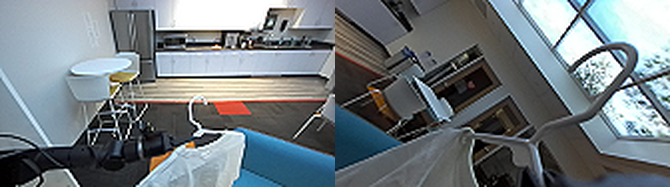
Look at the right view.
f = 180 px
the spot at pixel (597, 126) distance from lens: 3.8 m
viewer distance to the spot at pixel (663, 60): 2.2 m
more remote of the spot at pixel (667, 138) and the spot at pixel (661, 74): the spot at pixel (667, 138)
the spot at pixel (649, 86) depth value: 2.6 m
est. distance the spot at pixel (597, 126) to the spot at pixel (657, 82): 1.6 m
